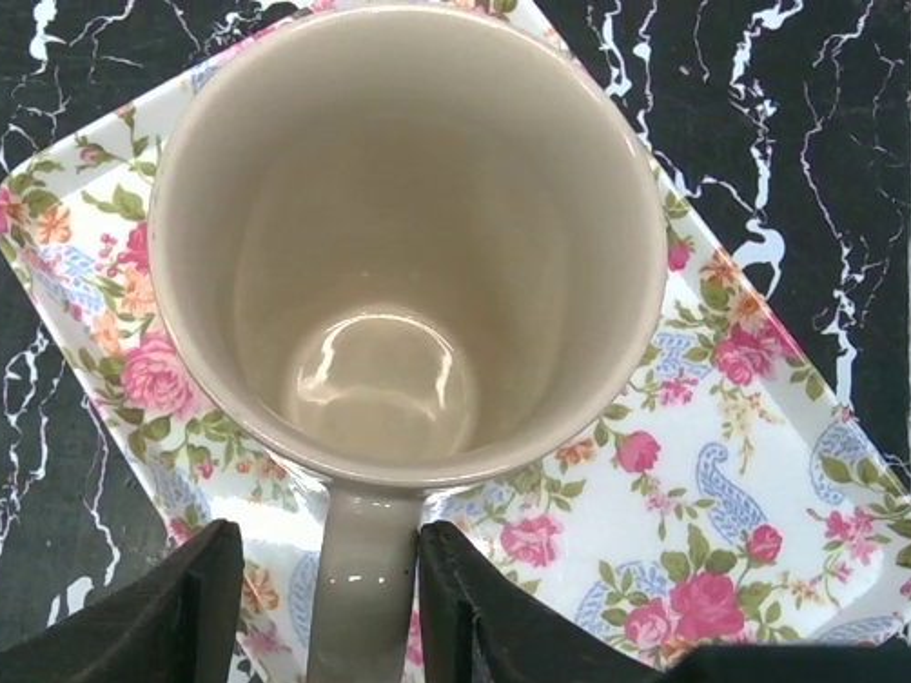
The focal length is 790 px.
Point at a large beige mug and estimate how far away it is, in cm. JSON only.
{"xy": [411, 217], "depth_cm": 17.6}
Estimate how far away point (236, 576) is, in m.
0.146
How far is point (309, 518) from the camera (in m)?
0.267
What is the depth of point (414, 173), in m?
0.166
